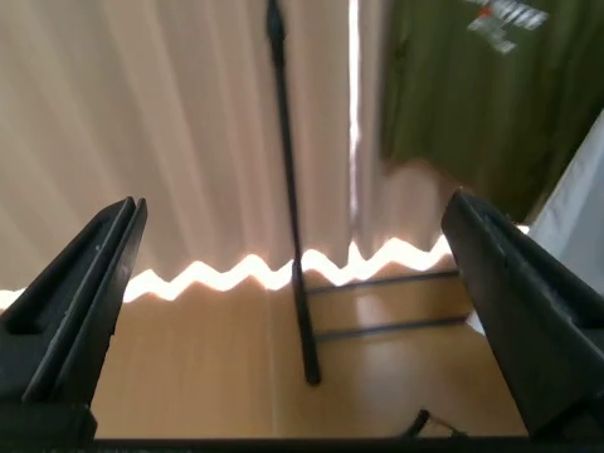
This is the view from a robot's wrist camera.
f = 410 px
How far is the spot at pixel <515, 47> from me, looking through this camera, in centimetres?
Answer: About 70.2 centimetres
How far is the spot at pixel <123, 394> from me, looking through this camera, in centimetres?
Answer: About 109.8 centimetres
How far is the spot at pixel <473, 160> from me, looking through this camera, in centimetres?
Answer: About 90.5 centimetres
How far is the spot at pixel <35, 214> from me, looking through this camera, in centimetres?
Answer: About 111.8 centimetres
